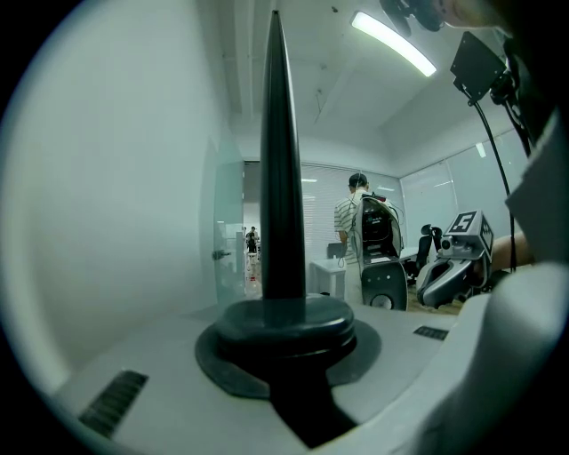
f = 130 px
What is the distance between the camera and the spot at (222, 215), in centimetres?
96.4 cm
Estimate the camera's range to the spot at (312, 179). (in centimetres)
177.7 cm
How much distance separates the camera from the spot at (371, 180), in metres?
1.939 m
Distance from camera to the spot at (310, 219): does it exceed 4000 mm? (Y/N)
N
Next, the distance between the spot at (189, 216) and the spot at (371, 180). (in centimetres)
247.3 cm
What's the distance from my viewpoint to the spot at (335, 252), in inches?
68.8 in
